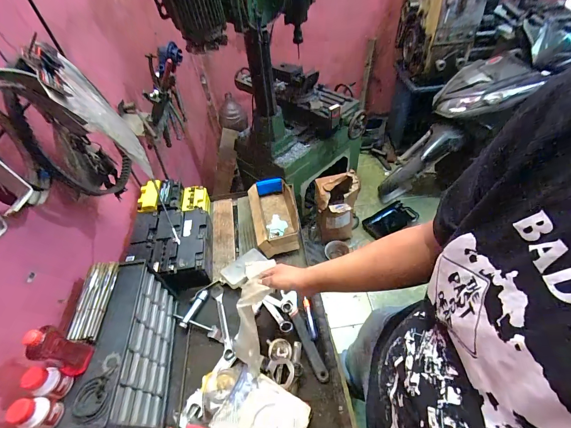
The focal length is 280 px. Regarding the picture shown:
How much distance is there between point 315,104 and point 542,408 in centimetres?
143.5

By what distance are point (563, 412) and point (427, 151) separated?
1.441 metres

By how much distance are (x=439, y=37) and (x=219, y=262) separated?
5.066 feet

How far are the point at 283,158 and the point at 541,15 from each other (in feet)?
4.159

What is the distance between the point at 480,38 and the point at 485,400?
1.793m

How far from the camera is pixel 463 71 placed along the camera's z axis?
1.359 m

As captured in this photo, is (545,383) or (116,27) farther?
(116,27)

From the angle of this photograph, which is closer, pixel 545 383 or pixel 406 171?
pixel 545 383

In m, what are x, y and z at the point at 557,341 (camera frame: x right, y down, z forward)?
(0.175, 0.082, 0.180)

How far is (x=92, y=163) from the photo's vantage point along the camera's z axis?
594 mm

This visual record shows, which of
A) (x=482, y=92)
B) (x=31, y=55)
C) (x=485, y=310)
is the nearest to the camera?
(x=485, y=310)

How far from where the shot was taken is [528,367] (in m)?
0.191

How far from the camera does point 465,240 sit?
0.263 metres

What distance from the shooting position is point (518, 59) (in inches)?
48.95

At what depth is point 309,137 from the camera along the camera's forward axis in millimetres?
1475

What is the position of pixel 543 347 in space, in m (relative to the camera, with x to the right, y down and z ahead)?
(0.171, 0.089, 0.186)

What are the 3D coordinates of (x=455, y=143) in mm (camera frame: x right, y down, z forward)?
(850, -354, 1403)

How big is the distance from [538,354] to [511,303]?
36 millimetres

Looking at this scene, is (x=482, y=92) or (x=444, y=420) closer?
(x=444, y=420)

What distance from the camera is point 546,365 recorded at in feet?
0.595

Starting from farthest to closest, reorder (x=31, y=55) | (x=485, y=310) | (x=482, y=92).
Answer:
(x=482, y=92) > (x=31, y=55) > (x=485, y=310)

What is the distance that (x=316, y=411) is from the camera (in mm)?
576

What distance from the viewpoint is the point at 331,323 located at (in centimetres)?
139.5
